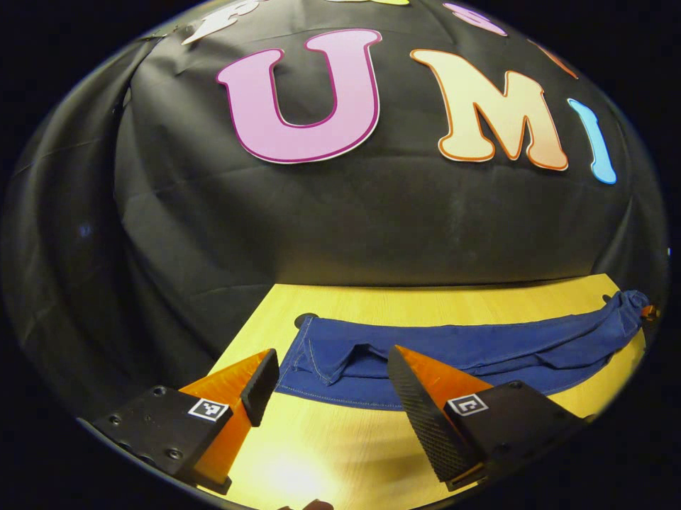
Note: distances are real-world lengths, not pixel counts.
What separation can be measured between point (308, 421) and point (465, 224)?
0.433m

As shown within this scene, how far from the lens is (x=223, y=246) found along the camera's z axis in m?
0.484

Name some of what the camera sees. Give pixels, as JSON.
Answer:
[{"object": "table", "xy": [333, 439]}]

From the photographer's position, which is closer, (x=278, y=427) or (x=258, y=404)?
(x=258, y=404)

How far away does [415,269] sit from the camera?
1.491 feet

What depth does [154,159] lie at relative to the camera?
0.344m

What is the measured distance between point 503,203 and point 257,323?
56.4cm

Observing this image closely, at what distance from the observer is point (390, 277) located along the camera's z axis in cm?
47.9

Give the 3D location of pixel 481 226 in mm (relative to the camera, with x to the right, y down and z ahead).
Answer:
(263, -62, 363)

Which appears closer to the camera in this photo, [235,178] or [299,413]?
[299,413]

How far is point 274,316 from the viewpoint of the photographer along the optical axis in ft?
1.521

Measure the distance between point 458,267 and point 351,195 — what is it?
10.88 inches

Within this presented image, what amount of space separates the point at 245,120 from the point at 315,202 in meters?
0.216

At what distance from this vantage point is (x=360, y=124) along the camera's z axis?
0.950 ft

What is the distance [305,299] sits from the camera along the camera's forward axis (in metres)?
0.507

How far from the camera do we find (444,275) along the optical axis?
1.474 ft

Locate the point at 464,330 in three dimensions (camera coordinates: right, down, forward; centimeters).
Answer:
(22.6, 15.4, 34.8)

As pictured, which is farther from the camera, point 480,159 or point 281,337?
point 281,337
